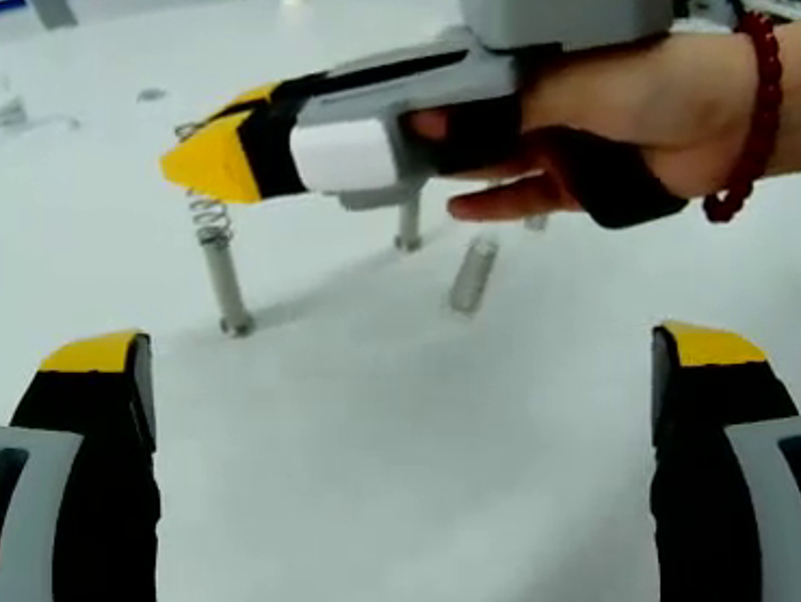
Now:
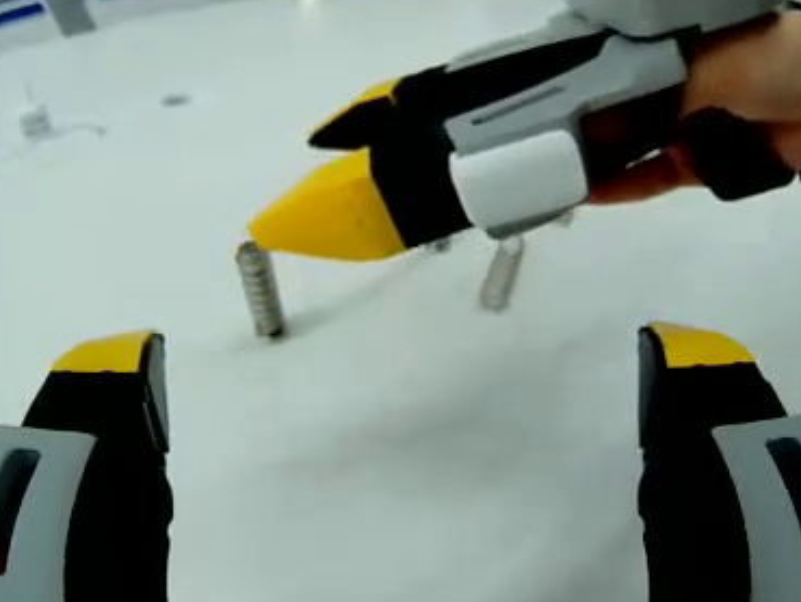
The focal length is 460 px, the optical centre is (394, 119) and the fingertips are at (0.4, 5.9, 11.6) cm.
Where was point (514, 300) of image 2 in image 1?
[483, 302]
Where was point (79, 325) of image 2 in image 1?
[58, 323]
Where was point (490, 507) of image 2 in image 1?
[471, 504]
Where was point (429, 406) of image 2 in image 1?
[398, 405]
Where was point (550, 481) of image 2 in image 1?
[530, 478]
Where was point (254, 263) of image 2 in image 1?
[217, 256]
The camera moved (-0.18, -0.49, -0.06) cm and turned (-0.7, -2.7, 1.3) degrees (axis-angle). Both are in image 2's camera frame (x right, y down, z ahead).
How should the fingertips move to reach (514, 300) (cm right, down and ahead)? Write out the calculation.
In image 1: (483, 302)
Lens distortion: too large to triangulate
Depth ≈ 22.9 cm
Right of the camera ≈ 6.5 cm
Down from the camera ≈ 9.7 cm
Offset = (right, down, depth) − fingertips = (6.5, 9.7, 22.9) − (0.4, 5.9, 11.6) = (6.1, 3.8, 11.3) cm
Is that point where the fingertips would close? no
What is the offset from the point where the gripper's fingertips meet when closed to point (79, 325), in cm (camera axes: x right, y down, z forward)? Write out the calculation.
In image 1: (58, 323)
Lens distortion: too large to triangulate
Depth ≈ 19.3 cm
Right of the camera ≈ -17.6 cm
Down from the camera ≈ 11.5 cm
Offset = (right, down, depth) − fingertips = (-17.6, 11.5, 19.3) − (0.4, 5.9, 11.6) = (-18.0, 5.6, 7.7) cm
Is that point where the fingertips would close? no
